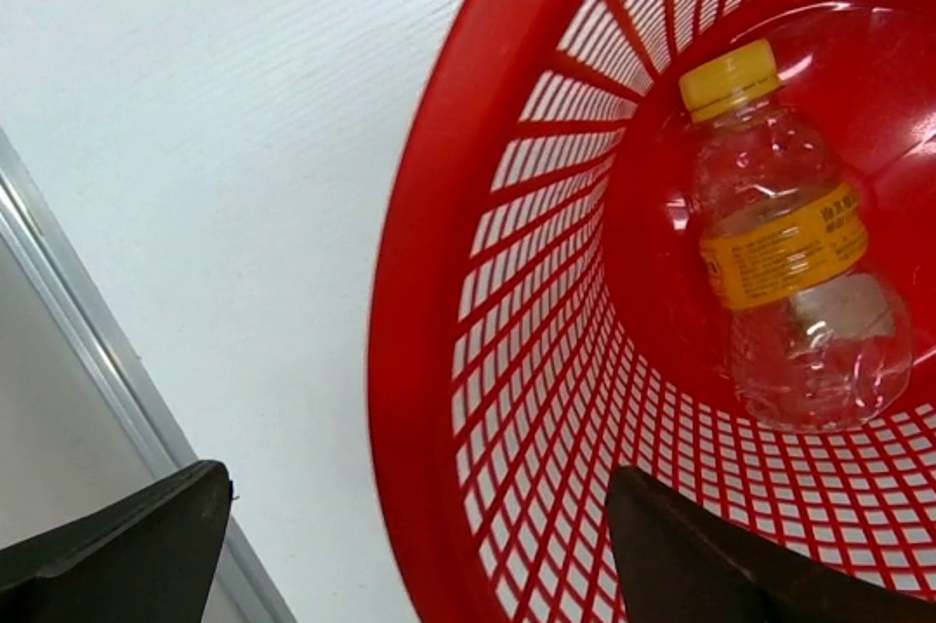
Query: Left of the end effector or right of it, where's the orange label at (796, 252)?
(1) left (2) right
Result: 2
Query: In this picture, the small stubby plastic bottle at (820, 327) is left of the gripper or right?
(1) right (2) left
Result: 1
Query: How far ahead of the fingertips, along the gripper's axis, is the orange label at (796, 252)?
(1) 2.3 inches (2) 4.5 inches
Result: 2
